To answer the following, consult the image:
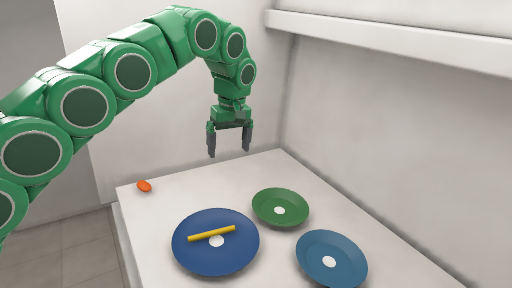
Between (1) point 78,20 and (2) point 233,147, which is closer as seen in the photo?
(1) point 78,20

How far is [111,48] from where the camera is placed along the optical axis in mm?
370

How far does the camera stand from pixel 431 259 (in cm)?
105.0

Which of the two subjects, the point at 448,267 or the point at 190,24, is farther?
the point at 448,267

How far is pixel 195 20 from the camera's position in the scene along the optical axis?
17.68 inches

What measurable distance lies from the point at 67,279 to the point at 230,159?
1179mm

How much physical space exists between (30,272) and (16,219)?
176.0 cm

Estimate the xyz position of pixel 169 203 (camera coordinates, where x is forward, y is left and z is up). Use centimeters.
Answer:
(117.1, 37.6, -25.9)

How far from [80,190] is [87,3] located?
1478 millimetres

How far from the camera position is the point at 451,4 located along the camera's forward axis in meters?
0.722

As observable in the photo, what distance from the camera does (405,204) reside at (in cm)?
109.9

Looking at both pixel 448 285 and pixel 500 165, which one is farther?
pixel 448 285

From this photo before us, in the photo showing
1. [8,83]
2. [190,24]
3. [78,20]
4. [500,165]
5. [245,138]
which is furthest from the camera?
[8,83]

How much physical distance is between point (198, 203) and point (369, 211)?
0.789 m

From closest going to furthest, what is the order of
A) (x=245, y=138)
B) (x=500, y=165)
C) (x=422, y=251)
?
(x=245, y=138) → (x=500, y=165) → (x=422, y=251)

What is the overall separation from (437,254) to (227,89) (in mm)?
1020

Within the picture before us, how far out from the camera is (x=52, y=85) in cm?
33.1

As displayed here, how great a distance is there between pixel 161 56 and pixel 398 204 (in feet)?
3.592

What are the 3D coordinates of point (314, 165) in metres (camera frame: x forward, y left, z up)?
(1.519, -0.330, -0.121)

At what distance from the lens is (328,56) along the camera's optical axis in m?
1.292

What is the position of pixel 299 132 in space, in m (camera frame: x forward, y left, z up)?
(1.575, -0.255, 0.067)

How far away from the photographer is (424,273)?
38.04 inches

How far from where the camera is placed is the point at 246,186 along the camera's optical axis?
52.24 inches
